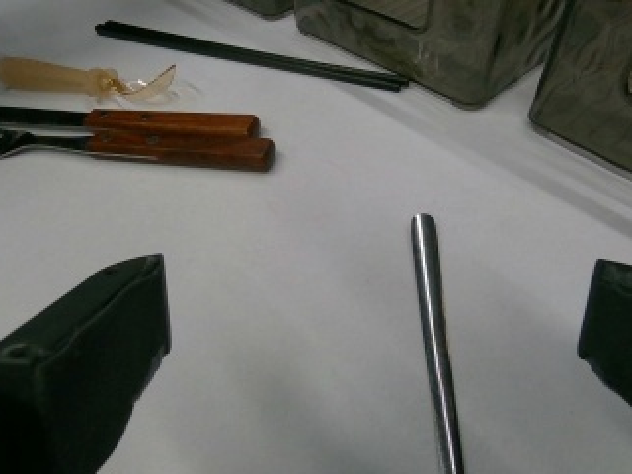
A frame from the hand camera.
How far are the wooden-handled knife at pixel [174, 123] and the metal chopstick at pixel [433, 326] from each other?
Options: 3.2 in | 6.3 in | 1.7 in | 0.8 in
-> 6.3 in
Is the camera closer to pixel [362, 111] than to the metal chopstick at pixel [433, 326]?
Options: No | Yes
-> No
Estimate the real-world distance between pixel [198, 20] and pixel [528, 129].
Options: 6.5 in | 4.4 in | 9.7 in
-> 9.7 in
How far is pixel [494, 155] away from pixel [362, 111]?
Options: 1.4 in | 11.7 in | 2.8 in | 5.7 in
-> 2.8 in
Roughly how much farther back than pixel [307, 20] is pixel [198, 20]?
Options: 0.4 in | 1.7 in | 1.1 in | 0.7 in
-> 1.7 in
